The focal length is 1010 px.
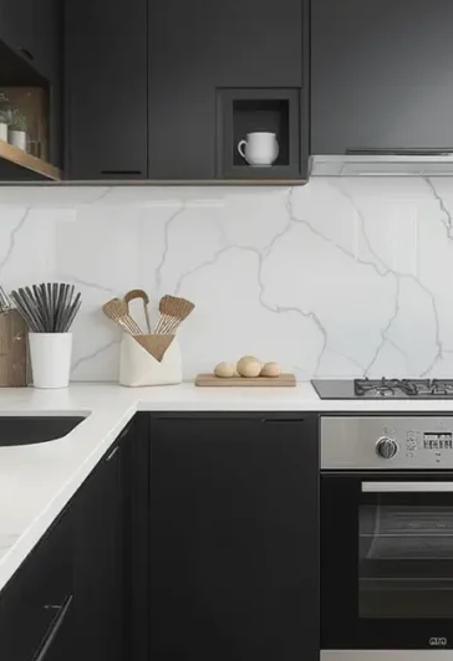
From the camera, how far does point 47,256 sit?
337 centimetres

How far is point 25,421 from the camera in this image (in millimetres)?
2668

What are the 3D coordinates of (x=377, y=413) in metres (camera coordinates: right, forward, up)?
(0.42, 2.83, -0.23)

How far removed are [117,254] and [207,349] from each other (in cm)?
44

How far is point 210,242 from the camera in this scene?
3367 mm

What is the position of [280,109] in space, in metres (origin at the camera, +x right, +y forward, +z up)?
(0.17, 3.22, 0.71)

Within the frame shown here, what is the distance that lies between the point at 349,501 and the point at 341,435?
19 centimetres

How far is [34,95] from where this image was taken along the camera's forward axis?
2992mm

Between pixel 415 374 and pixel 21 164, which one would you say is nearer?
pixel 21 164

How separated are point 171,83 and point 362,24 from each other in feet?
1.99

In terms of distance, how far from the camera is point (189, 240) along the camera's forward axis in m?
3.36

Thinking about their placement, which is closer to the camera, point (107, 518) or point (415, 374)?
point (107, 518)

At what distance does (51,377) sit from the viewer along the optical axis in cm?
309

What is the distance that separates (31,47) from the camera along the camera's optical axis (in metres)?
2.68

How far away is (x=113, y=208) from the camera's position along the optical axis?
3.36 metres

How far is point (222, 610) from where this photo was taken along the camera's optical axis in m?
2.88

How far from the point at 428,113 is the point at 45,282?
136cm

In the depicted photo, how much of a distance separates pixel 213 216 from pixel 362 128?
0.61 m

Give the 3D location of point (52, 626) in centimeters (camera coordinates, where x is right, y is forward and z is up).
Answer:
(-29, 176, -50)

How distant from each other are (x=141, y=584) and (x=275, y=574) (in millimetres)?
376

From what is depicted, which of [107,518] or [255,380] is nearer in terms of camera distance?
[107,518]
